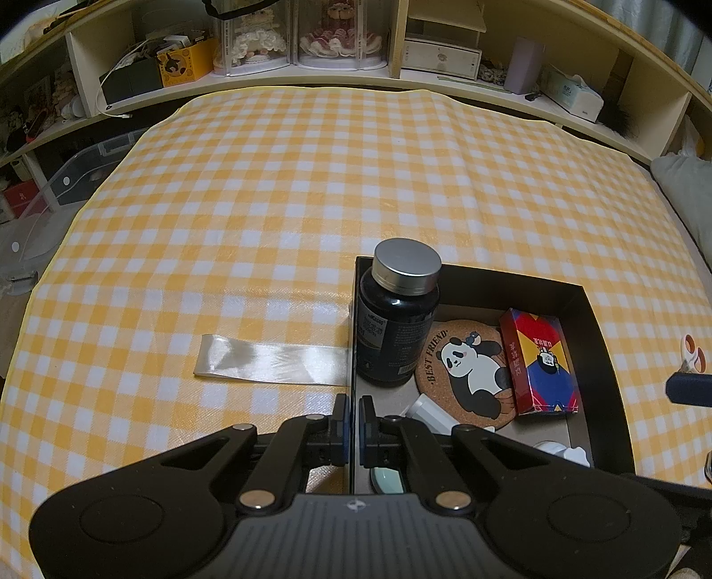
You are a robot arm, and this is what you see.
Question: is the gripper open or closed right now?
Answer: it's nearly closed, with just a narrow gap between the fingers.

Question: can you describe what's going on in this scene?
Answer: a black gripper is reaching over a table with a yellow and white checked cloth, right by the edge of an open box with dark sides. inside the box are a dark bottle with a silver cap, a round panda coaster, a small red and blue box and some pale items. wooden shelves with assorted things run along the back.

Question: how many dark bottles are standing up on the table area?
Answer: there's one dark bottle.

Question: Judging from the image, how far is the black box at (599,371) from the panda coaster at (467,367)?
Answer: 113 mm

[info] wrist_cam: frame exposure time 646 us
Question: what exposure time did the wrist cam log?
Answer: it logged 646 us.

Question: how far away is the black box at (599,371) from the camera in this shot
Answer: 209 mm

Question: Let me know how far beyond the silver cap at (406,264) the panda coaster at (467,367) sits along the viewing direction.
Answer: 68 mm

